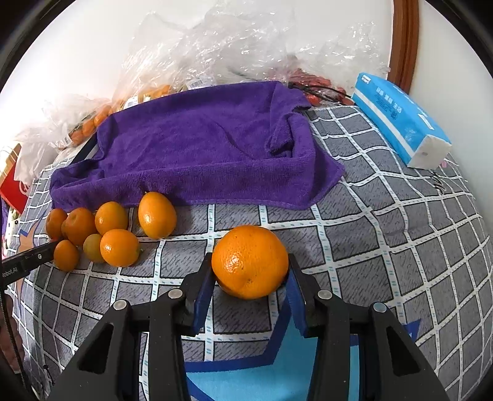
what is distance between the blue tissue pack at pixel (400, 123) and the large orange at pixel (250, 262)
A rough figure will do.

They're about 9 in apart.

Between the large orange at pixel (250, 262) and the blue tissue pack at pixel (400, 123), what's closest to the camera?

That would be the large orange.

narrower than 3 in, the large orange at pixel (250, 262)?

Yes

